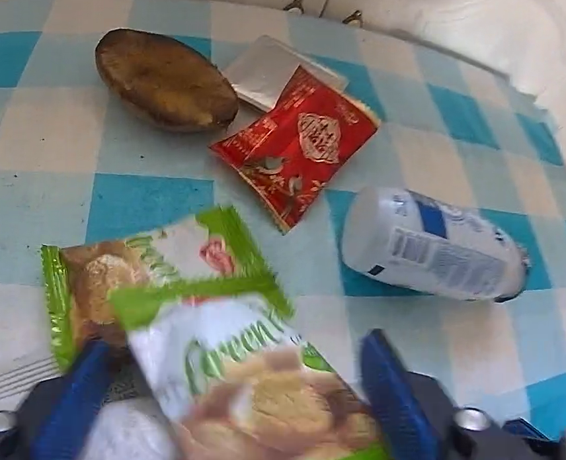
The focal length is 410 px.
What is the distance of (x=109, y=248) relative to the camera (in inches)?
5.23

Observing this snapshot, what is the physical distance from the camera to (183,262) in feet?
0.448

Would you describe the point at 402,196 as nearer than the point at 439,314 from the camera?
Yes

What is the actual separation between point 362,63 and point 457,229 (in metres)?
0.163

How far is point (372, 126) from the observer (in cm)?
20.5

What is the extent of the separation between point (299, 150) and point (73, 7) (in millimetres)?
190

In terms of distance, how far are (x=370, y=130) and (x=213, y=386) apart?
0.154m

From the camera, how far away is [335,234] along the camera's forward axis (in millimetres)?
192

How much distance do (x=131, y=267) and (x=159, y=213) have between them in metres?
0.044

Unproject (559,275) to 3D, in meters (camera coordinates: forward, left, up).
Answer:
(0.238, -0.198, -0.031)

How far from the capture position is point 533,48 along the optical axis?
0.338 meters

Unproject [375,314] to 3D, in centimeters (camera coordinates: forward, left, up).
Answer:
(17.8, -4.2, -3.8)

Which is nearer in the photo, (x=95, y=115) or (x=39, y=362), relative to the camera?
(x=39, y=362)

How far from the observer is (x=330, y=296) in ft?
0.574

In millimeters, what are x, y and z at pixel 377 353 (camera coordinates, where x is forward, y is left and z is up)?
(103, -26, -33)

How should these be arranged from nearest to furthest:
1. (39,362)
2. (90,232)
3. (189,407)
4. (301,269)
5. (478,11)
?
(189,407)
(39,362)
(90,232)
(301,269)
(478,11)

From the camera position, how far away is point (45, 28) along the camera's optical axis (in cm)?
20.3

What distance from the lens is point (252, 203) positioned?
18.6cm

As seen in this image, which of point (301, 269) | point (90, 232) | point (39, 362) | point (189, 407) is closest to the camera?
point (189, 407)

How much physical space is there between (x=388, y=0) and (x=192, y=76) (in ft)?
0.664

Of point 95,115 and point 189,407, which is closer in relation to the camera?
point 189,407

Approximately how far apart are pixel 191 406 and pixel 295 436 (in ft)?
0.090

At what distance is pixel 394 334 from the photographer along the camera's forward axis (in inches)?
6.92
